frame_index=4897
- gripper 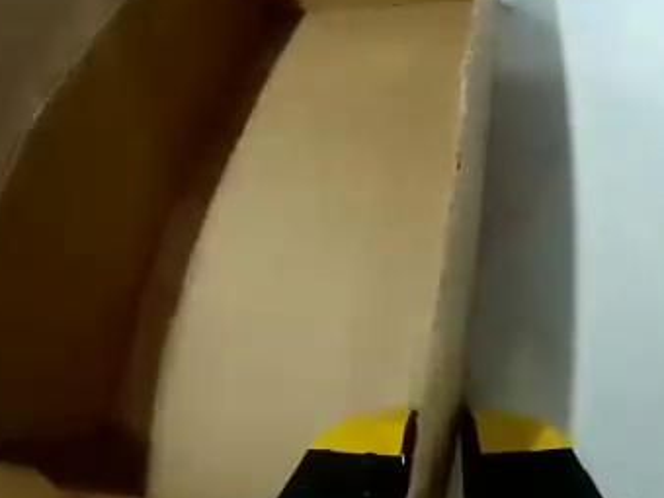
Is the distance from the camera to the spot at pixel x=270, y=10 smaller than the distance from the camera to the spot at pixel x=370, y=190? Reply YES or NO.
NO
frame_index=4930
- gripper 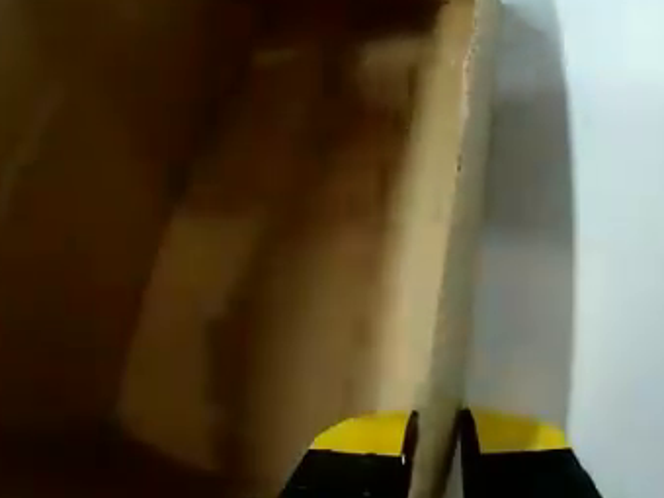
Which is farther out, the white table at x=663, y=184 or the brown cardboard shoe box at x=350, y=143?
the brown cardboard shoe box
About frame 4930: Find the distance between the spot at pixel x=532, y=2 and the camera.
about 7.3 inches
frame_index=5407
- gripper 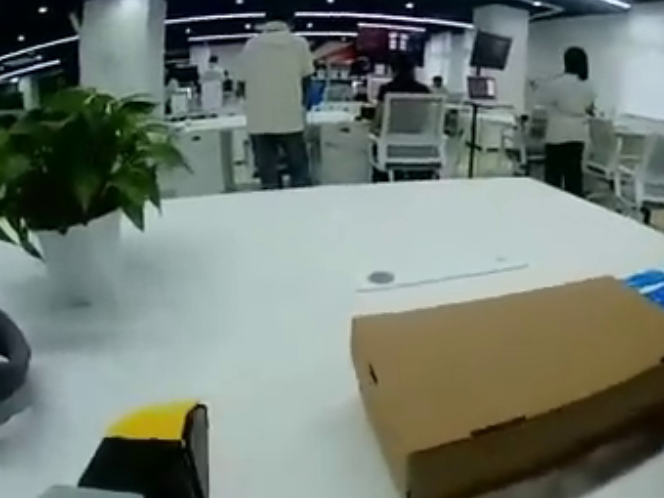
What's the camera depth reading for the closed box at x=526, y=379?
about 10.2 inches
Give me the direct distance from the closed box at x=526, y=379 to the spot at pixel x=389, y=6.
about 263.5 inches
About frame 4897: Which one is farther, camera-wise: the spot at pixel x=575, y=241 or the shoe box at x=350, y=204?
the shoe box at x=350, y=204
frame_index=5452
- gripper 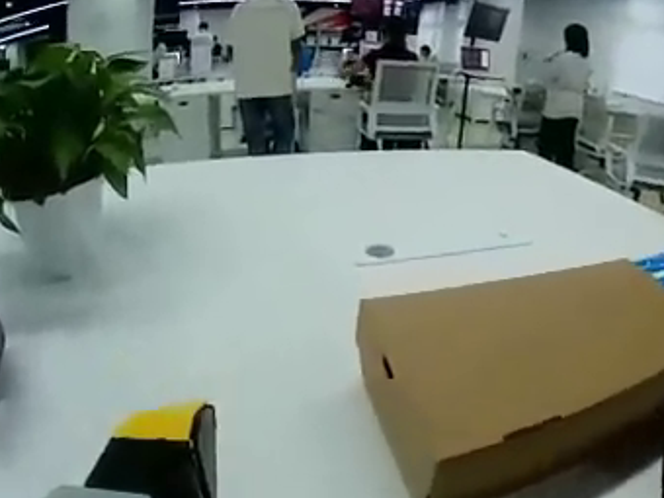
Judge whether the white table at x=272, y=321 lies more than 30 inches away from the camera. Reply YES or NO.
NO
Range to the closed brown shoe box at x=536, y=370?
about 9.3 inches
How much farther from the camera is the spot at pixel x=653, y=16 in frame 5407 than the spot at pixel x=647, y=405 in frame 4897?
134.2 inches
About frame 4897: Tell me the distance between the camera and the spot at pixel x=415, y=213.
about 5.9 inches
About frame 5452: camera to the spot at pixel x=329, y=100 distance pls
about 119.8 inches
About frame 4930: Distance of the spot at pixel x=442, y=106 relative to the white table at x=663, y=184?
about 3.9 inches
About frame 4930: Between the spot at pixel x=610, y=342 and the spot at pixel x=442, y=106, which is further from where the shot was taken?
the spot at pixel x=442, y=106
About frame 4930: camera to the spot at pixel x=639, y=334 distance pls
about 4.1 inches
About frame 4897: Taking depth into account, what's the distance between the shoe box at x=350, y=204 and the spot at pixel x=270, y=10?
about 6.4 inches
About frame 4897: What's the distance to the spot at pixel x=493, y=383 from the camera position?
about 4.7 inches
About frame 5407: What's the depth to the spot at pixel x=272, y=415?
about 14.5 inches
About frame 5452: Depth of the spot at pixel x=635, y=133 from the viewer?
about 88.7 inches
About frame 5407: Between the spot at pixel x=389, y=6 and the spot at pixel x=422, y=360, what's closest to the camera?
the spot at pixel x=422, y=360
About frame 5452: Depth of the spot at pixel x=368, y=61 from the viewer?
about 106.6 inches
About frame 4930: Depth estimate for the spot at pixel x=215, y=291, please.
about 6.6 inches
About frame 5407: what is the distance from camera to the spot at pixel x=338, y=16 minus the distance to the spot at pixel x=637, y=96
about 66.1 inches
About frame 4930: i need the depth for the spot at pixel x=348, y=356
about 5.4 inches
